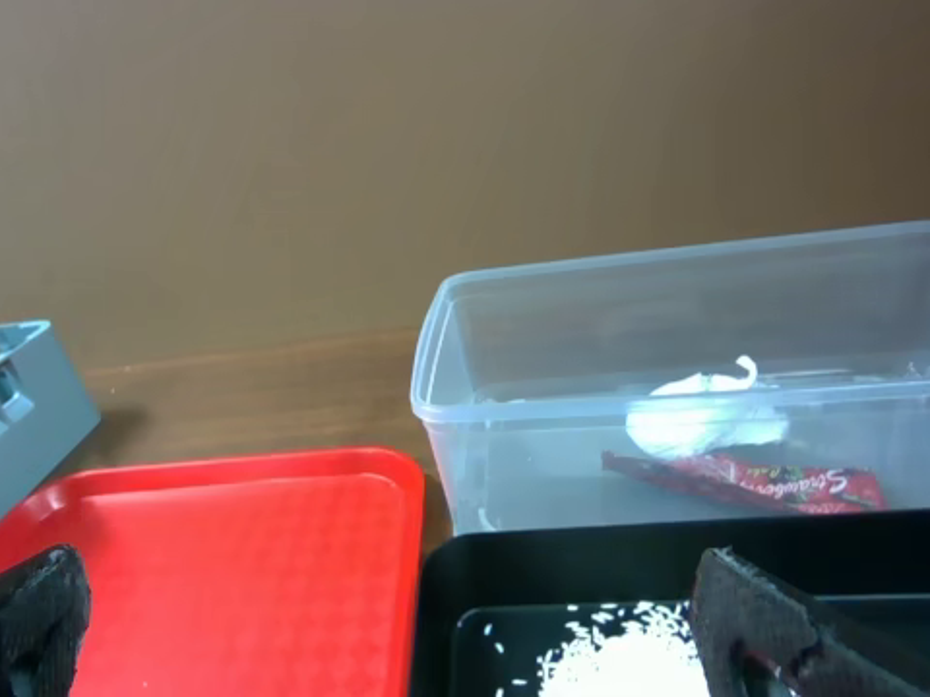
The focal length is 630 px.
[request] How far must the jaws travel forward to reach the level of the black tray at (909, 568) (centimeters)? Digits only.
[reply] 13.5
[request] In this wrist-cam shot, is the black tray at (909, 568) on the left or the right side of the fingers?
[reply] right
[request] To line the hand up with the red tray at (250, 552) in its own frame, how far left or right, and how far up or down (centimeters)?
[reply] 8.5 left, 19.8 down
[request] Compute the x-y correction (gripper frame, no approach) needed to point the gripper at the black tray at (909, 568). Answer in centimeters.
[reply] 22.5 right, 12.8 down
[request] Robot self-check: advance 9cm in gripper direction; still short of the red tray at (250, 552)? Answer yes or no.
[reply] yes
